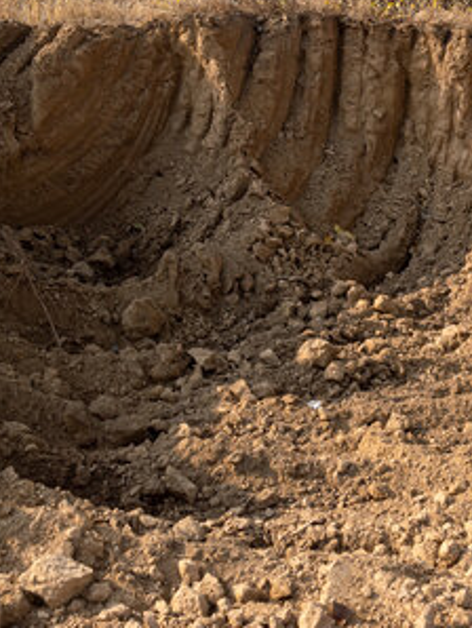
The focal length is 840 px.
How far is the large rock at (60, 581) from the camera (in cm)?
281.6
